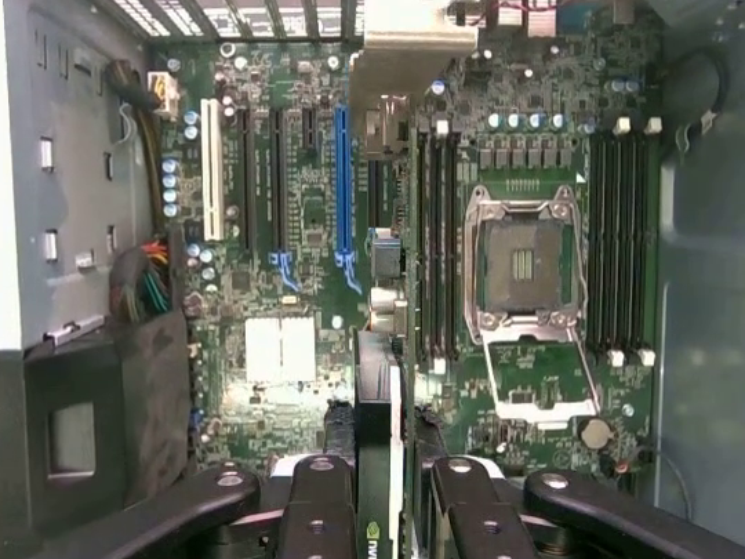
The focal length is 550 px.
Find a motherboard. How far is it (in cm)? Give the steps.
Position in the image: (516, 200)
Opposite edges: (186, 252), (655, 237)
Size in pixels = √((655 - 186)² + (252 - 237)²) = 469 px
Actual size ≈ 30.5 cm
Distance from the camera = focal length · actual size / size in pixels = 550 · 30.5 / 469 = 35.8 cm
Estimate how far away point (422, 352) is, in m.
0.352
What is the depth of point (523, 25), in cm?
31.9
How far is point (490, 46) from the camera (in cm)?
34.3
